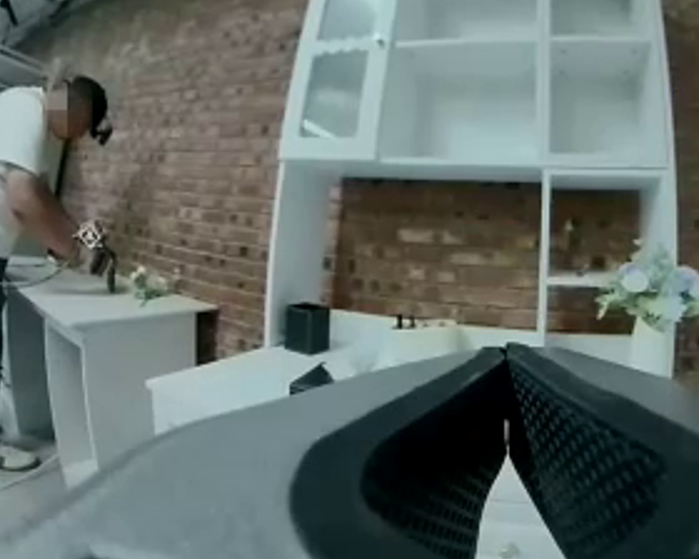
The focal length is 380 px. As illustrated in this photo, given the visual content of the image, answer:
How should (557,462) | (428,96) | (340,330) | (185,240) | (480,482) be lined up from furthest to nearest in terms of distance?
1. (185,240)
2. (340,330)
3. (428,96)
4. (480,482)
5. (557,462)

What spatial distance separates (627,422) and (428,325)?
3.218 feet

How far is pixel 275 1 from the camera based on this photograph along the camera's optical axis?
139.3 cm

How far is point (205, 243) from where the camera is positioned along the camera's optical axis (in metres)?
1.594

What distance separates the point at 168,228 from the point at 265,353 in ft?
3.188

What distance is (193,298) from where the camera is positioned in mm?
1644

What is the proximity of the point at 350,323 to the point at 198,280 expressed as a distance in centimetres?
75.5

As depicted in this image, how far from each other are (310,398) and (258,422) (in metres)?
0.018

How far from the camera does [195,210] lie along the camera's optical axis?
161.7 cm

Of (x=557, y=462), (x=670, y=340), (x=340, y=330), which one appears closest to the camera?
(x=557, y=462)

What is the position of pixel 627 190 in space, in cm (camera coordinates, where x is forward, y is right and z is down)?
(82.9, 75.4, -20.8)

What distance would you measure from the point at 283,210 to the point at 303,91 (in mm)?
325

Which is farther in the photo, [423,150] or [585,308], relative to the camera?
[423,150]

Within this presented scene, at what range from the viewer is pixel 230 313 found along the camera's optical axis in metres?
1.545

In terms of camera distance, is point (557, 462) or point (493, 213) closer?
point (557, 462)

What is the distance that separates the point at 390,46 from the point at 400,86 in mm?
120

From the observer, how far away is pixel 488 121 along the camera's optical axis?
95.1 cm

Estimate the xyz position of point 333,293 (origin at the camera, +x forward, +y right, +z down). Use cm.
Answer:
(131.5, -5.3, 4.5)

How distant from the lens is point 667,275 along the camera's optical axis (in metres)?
0.487

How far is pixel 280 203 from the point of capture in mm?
1031

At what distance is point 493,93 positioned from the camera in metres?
0.934

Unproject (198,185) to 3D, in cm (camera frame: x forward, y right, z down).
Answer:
(160.9, -64.4, -35.8)

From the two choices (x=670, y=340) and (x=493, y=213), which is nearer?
(x=670, y=340)
